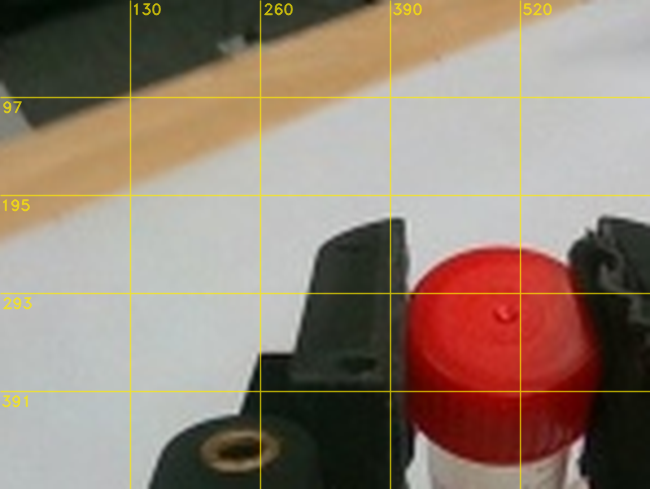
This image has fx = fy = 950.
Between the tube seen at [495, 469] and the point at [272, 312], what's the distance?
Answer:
approx. 0.266 m
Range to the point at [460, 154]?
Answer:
approx. 0.415 m
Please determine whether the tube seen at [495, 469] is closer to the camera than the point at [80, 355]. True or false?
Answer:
true
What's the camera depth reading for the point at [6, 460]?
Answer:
approx. 0.310 m
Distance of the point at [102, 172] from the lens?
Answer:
approx. 0.458 m
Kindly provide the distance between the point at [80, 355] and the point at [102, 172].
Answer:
approx. 0.139 m
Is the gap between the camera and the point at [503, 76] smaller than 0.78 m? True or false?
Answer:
true
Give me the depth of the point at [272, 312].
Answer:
approx. 0.351 m
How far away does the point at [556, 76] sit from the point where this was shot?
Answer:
approx. 0.456 m
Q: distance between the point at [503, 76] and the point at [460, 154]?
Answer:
approx. 0.067 m
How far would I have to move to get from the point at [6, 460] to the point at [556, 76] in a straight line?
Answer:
approx. 0.300 m
